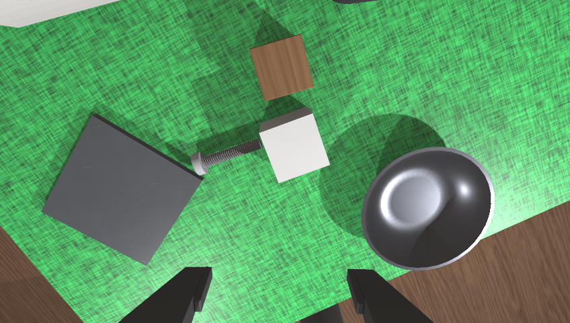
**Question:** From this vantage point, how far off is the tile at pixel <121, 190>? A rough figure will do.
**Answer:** 28 centimetres

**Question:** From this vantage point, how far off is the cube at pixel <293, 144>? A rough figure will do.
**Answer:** 24 centimetres

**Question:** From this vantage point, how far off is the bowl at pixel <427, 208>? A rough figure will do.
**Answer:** 30 centimetres

